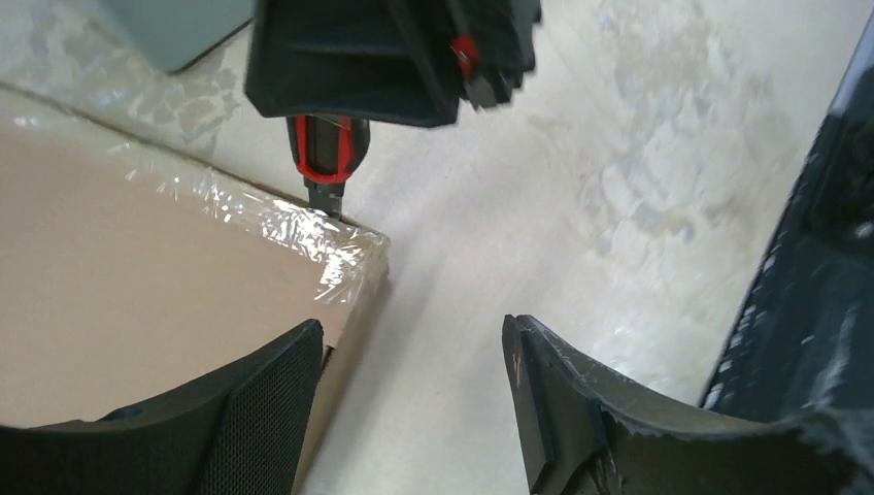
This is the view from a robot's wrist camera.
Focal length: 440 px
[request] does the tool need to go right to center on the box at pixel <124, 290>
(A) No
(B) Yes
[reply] (A) No
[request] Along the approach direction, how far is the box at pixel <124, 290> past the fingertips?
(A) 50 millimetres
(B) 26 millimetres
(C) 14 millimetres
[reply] (A) 50 millimetres
